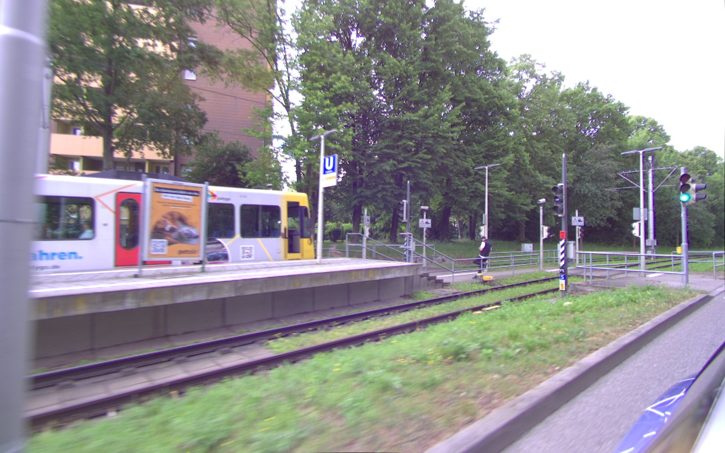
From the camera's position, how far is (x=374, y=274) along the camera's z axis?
10.4 metres

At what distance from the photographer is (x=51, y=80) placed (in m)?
2.71

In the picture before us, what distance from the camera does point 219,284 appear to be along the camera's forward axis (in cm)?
759

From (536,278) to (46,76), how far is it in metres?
17.1

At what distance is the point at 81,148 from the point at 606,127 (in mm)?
47911

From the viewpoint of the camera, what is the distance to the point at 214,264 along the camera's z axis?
11.0 metres

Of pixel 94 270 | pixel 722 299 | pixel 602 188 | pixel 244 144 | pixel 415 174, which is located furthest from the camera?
pixel 602 188

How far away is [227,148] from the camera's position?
96.5ft

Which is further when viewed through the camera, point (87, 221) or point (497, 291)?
point (497, 291)

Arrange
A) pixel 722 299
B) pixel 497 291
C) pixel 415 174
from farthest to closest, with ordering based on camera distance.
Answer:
pixel 415 174
pixel 497 291
pixel 722 299

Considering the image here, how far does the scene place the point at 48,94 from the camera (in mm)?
2667

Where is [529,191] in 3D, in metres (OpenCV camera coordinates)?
(14.94, -2.53, 32.55)

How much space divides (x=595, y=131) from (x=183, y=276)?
163 feet

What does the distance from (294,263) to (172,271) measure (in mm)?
3393

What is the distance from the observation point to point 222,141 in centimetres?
2844

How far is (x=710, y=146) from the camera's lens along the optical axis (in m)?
70.4

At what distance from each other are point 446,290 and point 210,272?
7.45 m

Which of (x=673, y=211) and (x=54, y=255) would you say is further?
(x=673, y=211)

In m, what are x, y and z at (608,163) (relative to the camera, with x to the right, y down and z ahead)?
(23.12, -5.20, 34.53)

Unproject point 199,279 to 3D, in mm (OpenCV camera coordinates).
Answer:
(-3149, 1103, 7450)

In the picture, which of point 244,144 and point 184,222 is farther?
point 244,144

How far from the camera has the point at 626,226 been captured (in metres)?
44.6

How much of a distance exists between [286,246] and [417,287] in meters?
4.89
